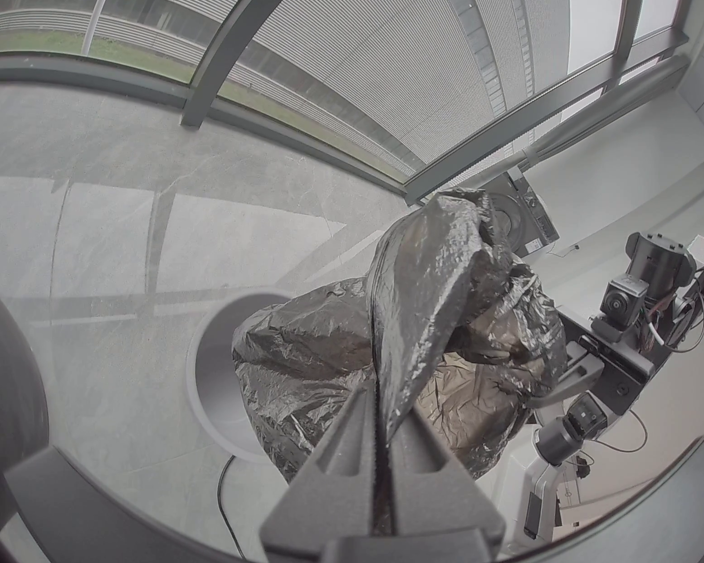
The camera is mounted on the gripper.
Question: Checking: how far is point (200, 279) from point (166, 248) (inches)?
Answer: Roughly 3.8 in

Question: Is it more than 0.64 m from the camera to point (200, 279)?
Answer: No

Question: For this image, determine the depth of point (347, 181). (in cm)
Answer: Roughly 106.5 cm

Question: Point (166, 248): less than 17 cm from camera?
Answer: No

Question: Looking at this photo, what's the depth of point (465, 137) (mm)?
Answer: Roughly 1164 mm

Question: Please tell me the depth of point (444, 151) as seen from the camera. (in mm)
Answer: Roughly 1255 mm

